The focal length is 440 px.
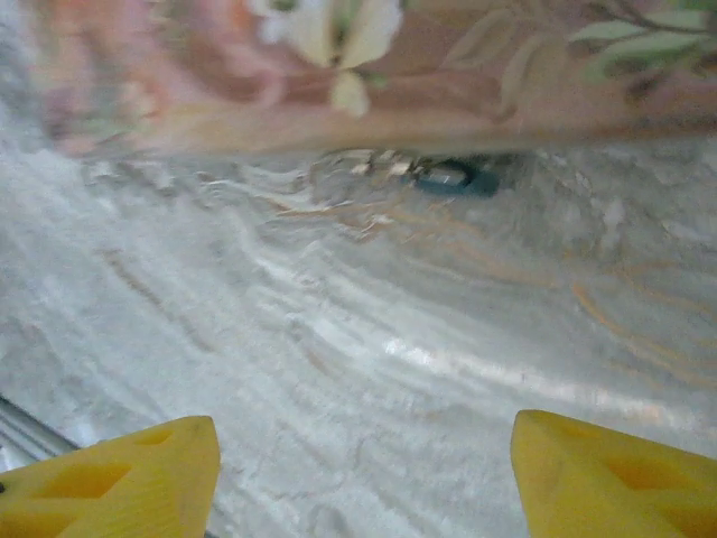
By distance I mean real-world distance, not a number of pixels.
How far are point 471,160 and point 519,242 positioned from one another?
34mm

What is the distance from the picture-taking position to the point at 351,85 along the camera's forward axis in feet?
0.27

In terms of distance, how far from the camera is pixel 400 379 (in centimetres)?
20.0

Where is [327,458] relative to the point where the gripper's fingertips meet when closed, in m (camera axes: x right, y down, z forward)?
(-0.019, 0.069, 0.147)

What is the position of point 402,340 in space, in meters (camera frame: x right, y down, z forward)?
(0.019, 0.032, 0.194)

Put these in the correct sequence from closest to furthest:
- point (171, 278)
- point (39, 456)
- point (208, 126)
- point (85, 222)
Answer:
point (208, 126), point (171, 278), point (85, 222), point (39, 456)

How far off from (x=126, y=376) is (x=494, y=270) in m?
0.31

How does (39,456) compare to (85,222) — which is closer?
(85,222)

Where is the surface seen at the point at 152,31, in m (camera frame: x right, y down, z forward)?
(-0.052, -0.059, 0.108)

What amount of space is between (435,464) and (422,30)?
185mm

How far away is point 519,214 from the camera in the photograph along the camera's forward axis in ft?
0.51

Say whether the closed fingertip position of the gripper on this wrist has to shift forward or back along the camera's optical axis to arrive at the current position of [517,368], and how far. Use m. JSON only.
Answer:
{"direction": "forward", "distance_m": 0.075}

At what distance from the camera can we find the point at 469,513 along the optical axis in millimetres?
198

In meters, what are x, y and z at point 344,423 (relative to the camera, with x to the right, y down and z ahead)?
(-0.008, 0.080, 0.227)

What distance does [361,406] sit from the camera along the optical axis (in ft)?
0.71

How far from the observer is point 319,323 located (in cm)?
21.9

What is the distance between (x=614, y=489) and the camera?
6.1cm

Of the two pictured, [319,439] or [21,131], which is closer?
[319,439]

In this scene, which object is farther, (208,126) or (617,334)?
(617,334)

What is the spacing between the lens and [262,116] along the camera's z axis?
0.315 feet

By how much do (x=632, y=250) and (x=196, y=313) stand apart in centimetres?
23.5

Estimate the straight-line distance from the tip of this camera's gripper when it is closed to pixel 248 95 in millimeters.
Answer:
78

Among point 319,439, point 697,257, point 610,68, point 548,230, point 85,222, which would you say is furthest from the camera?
point 85,222

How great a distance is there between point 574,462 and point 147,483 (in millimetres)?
67

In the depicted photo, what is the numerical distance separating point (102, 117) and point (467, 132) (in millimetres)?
110

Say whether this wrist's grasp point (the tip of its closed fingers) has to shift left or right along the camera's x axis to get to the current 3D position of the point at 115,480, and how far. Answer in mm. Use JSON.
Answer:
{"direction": "left", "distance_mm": 42}

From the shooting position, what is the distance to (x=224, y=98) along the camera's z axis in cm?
10.1
